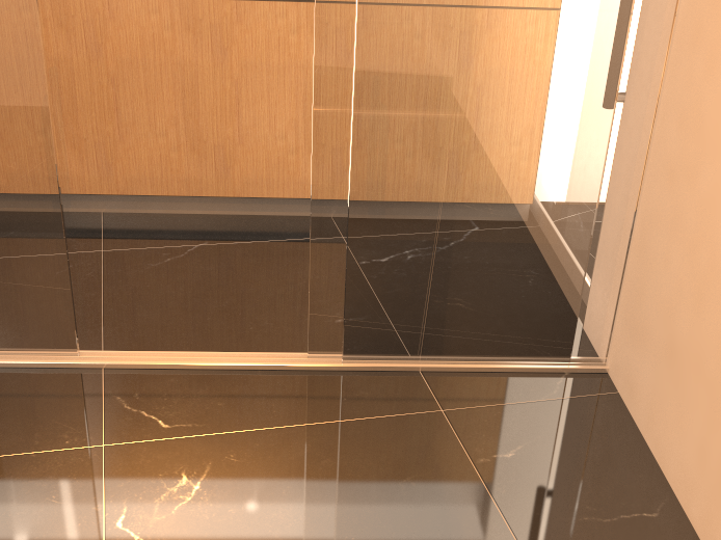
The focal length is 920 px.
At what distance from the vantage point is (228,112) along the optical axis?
3.86 meters

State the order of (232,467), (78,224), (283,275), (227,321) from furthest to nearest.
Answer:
(78,224), (283,275), (227,321), (232,467)

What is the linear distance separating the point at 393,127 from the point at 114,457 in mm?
1208

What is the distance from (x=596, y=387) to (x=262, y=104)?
182 centimetres

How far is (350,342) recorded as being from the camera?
294 cm

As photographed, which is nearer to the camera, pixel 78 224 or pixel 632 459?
pixel 632 459

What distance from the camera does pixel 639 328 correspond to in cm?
277

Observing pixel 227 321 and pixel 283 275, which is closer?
pixel 227 321

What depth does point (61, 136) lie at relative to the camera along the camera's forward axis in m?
3.86

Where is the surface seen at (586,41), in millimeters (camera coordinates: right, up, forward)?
(618, 625, 2571)

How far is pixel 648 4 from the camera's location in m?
2.54

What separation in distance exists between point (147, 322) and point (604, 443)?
158cm

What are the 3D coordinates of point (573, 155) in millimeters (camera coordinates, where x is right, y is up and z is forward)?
(620, 332, 2711)

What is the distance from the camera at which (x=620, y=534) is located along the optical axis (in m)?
2.32

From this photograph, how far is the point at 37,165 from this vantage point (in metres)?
2.66

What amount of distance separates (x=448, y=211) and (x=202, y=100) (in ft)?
4.93

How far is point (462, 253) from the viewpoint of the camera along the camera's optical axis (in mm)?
2828

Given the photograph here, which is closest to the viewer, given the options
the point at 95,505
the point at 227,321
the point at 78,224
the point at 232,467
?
the point at 95,505

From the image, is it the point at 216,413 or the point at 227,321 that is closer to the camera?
the point at 216,413

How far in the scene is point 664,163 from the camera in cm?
262

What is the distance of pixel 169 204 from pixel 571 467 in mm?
2252

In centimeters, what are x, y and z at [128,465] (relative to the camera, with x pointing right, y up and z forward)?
(-63, -53, 247)

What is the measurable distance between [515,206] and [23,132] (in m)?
1.44
